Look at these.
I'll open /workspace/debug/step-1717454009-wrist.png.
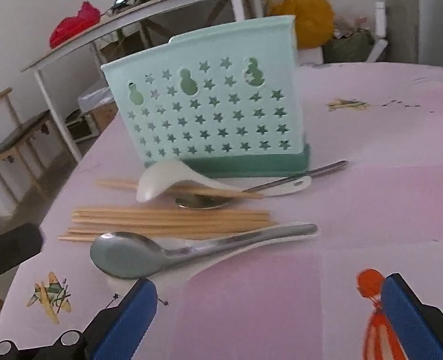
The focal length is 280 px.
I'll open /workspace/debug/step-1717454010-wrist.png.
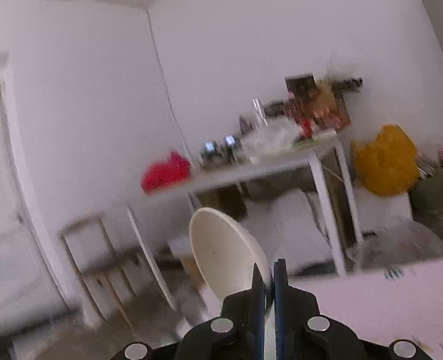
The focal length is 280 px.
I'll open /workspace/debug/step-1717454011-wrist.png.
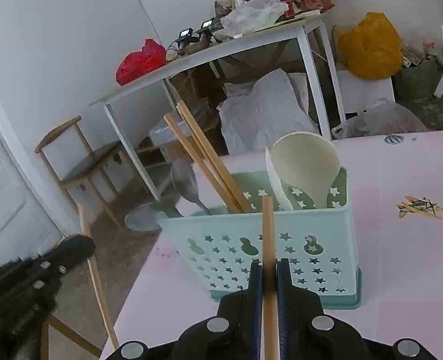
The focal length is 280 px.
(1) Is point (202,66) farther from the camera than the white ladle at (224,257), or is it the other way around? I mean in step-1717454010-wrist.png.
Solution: Point (202,66)
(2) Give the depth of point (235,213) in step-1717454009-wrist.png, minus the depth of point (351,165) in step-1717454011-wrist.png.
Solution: -21.0 cm
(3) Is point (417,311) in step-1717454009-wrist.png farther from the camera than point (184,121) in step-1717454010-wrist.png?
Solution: No
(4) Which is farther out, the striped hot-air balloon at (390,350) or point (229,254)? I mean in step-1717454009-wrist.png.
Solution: Point (229,254)
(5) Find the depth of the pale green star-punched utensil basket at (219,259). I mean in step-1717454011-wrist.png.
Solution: 27.1 cm
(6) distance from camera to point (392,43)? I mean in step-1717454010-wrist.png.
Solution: 157.6 cm
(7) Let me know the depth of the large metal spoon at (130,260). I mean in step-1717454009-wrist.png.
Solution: 20.4 cm
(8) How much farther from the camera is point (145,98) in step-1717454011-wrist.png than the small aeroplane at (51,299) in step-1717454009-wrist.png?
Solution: 200.8 cm
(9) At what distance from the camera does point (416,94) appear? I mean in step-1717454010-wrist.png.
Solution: 157.1 cm
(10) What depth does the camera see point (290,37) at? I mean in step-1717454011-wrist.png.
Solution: 82.5 cm
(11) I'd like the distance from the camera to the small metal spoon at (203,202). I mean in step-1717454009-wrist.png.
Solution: 25.1 cm
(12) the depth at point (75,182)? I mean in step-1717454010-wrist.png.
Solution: 182.1 cm
